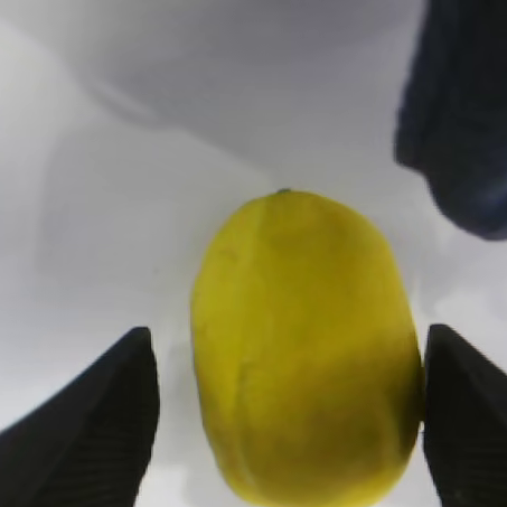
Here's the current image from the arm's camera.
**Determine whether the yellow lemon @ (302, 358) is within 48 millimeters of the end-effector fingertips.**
yes

